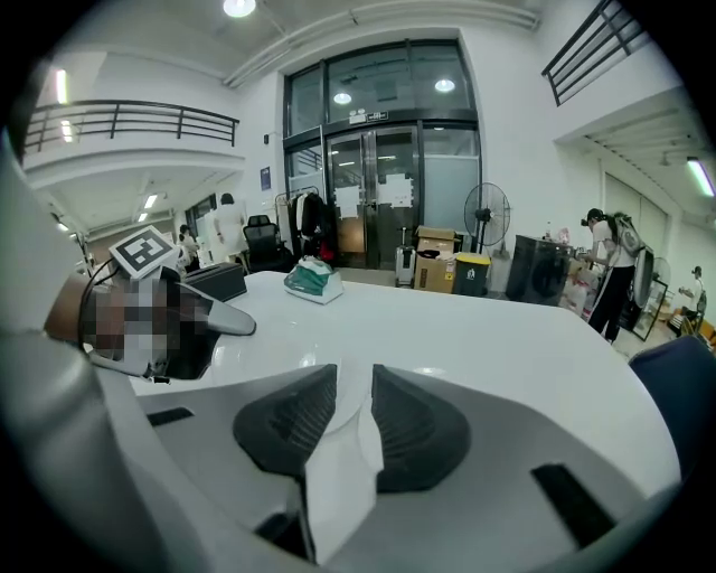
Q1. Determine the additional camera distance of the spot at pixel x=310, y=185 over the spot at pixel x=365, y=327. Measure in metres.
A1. 2.64m.

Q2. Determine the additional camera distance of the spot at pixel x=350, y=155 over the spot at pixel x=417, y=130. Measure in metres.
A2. 0.50m.

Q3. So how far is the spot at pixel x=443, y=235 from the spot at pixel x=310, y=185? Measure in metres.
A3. 2.59m.

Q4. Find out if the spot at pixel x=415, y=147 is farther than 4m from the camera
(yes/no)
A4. No.

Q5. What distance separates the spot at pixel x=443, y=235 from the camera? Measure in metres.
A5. 2.11m.

